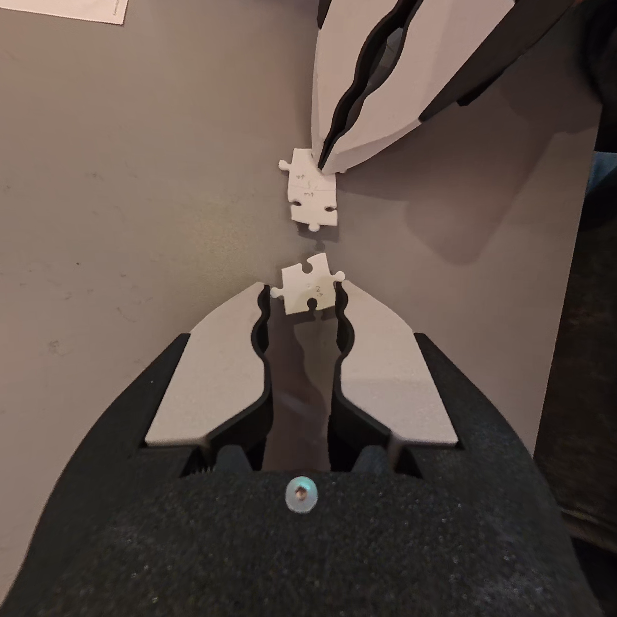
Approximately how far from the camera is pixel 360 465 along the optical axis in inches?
2.24

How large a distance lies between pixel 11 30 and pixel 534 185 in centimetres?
33.3

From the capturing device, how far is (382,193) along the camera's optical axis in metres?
0.164

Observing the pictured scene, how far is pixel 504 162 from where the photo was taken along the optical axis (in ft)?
0.553

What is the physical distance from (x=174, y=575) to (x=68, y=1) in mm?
291

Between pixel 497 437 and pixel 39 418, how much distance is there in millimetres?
209

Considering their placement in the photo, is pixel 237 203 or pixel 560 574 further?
pixel 237 203

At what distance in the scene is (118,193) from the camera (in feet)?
0.516

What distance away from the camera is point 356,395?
0.072m

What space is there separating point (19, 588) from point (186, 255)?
0.139 metres

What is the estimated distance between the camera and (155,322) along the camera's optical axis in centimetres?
15.3

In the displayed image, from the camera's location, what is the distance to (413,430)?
0.064m

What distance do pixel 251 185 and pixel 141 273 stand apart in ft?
0.268

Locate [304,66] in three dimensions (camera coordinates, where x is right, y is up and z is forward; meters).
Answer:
(-0.003, 0.151, 0.168)

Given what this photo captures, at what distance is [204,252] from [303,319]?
2.73 inches

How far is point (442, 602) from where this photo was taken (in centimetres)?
3.9

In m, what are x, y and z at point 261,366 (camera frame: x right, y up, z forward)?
(-0.014, -0.017, 0.080)

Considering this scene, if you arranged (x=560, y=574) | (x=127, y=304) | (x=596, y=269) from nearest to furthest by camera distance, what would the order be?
1. (x=560, y=574)
2. (x=127, y=304)
3. (x=596, y=269)

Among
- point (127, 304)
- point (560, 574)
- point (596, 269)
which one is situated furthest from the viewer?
point (596, 269)

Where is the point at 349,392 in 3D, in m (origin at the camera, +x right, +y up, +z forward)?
(0.011, -0.022, 0.073)

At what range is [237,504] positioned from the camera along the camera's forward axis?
4.8 centimetres

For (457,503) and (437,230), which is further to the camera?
(437,230)

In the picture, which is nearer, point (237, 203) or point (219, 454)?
point (219, 454)
